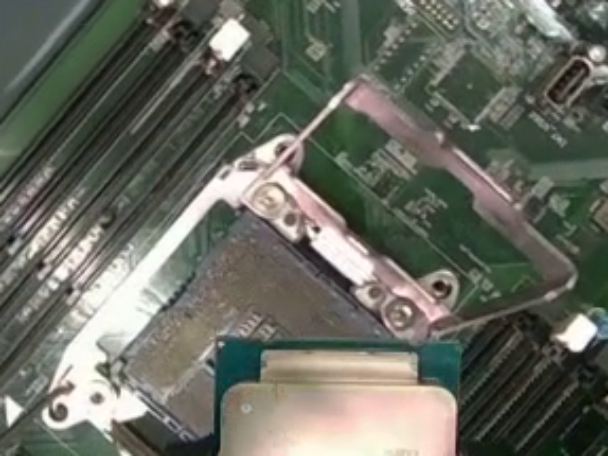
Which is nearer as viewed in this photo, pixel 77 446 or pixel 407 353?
pixel 407 353

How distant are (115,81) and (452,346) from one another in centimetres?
12.2

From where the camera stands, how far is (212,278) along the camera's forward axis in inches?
9.00

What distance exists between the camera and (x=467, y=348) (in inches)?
9.18

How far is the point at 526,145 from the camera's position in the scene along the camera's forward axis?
0.230 metres

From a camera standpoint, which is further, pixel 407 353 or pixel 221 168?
pixel 221 168

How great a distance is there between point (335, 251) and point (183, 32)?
2.73 inches

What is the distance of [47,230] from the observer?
228mm

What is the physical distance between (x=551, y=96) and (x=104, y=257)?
0.127 meters

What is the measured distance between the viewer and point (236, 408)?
14.8 cm

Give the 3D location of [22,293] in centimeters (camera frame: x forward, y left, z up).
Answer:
(23.0, 7.7, -1.8)

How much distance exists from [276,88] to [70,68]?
56mm

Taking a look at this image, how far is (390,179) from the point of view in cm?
23.0

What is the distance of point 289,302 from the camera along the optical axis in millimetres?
230

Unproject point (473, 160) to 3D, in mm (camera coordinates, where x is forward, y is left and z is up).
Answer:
(231, -47, 19)

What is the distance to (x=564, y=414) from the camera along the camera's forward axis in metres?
0.232

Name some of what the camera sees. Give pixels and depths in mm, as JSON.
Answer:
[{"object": "open socket", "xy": [217, 321], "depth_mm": 230}, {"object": "green board", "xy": [460, 79], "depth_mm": 227}]
